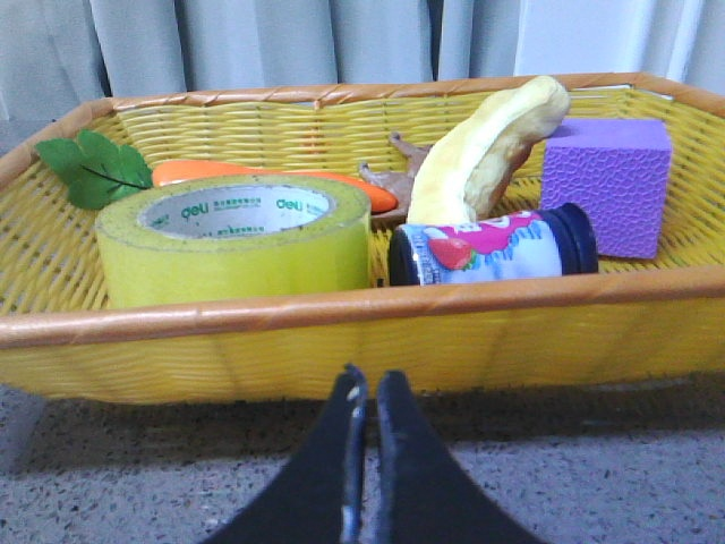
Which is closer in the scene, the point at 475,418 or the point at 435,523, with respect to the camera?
the point at 435,523

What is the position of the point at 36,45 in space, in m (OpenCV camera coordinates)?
(-0.323, -0.210, 0.547)

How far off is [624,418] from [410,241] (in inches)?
4.14

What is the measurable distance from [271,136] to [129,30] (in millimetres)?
262

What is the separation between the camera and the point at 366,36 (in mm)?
586

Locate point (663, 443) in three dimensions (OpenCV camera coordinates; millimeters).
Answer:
(106, 66, 201)

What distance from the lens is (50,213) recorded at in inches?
11.09

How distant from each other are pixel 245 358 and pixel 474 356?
0.074m

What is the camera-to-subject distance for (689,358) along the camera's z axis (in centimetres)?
19.8

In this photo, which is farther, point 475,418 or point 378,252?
point 378,252

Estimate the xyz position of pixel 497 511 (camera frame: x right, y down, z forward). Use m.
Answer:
(0.016, 0.030, 0.066)

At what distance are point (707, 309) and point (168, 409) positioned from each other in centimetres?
19.0

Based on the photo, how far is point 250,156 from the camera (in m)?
0.401

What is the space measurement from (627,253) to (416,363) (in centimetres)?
17.1

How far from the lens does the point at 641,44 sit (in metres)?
0.587

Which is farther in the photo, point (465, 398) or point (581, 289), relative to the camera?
point (465, 398)

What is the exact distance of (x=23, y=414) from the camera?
0.214 metres

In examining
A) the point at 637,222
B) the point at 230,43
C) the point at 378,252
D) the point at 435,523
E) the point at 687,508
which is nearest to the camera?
the point at 435,523

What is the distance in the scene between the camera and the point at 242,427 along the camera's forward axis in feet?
0.675

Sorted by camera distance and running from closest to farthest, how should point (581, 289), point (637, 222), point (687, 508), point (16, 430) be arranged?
point (581, 289) → point (687, 508) → point (16, 430) → point (637, 222)

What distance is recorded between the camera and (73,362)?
0.551 feet

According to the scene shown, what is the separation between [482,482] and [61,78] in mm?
578

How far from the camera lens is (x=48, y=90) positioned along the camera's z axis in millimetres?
575
